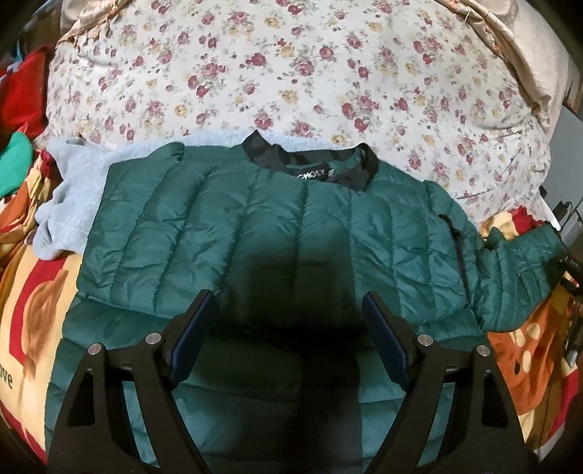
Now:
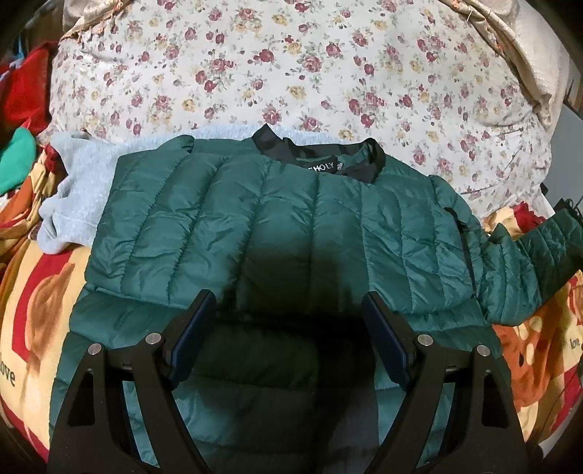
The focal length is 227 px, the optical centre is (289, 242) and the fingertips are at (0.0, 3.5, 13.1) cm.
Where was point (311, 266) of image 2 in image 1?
[295, 279]
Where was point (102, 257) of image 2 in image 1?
[93, 267]
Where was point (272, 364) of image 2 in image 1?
[256, 374]
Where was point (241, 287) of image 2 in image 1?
[224, 299]
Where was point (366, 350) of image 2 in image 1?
[348, 364]
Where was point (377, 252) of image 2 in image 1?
[365, 263]
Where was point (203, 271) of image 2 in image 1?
[188, 283]
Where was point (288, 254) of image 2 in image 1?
[272, 266]
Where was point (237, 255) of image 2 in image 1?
[221, 267]
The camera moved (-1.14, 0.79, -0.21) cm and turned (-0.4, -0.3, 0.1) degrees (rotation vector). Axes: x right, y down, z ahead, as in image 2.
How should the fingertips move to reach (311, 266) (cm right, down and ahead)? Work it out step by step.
Same point in image 1: (295, 279)
Lens distortion: small
Corrected for the turn = (295, 279) rotated by (0.4, 0.3, -0.1) degrees = (296, 277)
Parallax in x = 296 − 311 = -15 px
Pixels from centre = 296 − 289 = 7 px
Depth = (focal length × move right − pixels from centre × move ahead) ÷ parallax = (227 × (-1.14) − 7 × (-0.21)) ÷ (-15) = (-258.78 − (-1.47)) ÷ (-15) = -257.31 ÷ (-15) = 17.2 cm
Right of the camera = (x − centre x) × depth ÷ focal length = (311 − 289) × 17.2 ÷ 227 = 1.7 cm
Down from the camera = (y − centre y) × depth ÷ focal length = (266 − 242) × 17.2 ÷ 227 = 1.8 cm
Offset = (right, down, depth) − fingertips = (1.7, 1.8, 17.2) − (0.0, 3.5, 13.1) = (1.7, -1.7, 4.1) cm
Would closing now pinch that exact spot? no
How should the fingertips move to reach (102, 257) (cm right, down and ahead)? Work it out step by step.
Same point in image 1: (93, 267)
Lens distortion: too large to triangulate
Depth by eye ≈ 14.9 cm
Right of the camera ≈ -16.4 cm
Down from the camera ≈ 1.4 cm
Offset = (right, down, depth) − fingertips = (-16.4, 1.4, 14.9) − (0.0, 3.5, 13.1) = (-16.4, -2.1, 1.8) cm
Would closing now pinch that exact spot? no
